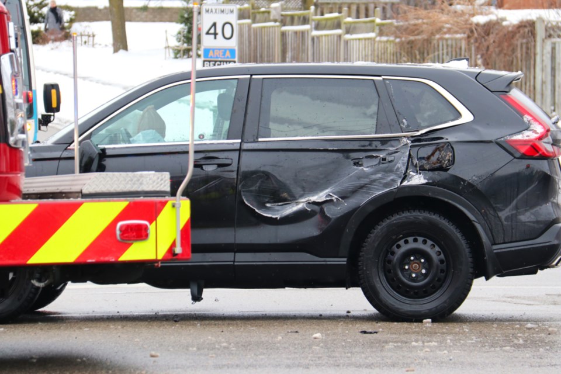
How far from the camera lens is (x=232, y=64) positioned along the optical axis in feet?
39.7

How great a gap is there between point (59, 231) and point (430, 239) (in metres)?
3.83

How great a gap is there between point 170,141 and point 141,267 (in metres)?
2.64

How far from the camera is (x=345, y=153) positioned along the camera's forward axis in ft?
37.1

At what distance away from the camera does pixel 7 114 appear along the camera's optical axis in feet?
27.3

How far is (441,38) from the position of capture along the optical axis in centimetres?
3343

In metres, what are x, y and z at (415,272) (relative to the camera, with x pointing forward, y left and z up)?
(11.37, -0.98, -0.62)

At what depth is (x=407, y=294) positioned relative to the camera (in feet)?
37.3

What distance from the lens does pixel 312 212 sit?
11258mm

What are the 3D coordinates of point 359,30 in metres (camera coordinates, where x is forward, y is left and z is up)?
(38.55, -1.94, 3.85)

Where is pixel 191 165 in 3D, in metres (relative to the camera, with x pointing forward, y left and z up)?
(8.66, 0.49, 0.12)

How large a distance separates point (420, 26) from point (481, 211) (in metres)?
23.7

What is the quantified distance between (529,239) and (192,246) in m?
2.41

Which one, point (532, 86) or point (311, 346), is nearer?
point (311, 346)

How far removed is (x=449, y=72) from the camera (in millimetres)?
11673

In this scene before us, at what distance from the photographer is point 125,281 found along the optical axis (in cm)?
924

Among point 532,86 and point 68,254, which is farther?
point 532,86

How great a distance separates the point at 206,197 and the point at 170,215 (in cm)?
257

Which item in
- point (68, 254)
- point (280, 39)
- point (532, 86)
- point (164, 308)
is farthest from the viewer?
point (280, 39)

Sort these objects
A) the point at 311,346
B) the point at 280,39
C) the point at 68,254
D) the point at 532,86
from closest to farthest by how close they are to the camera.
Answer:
the point at 68,254, the point at 311,346, the point at 532,86, the point at 280,39

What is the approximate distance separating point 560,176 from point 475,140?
0.80 metres

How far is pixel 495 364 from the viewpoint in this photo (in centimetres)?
926
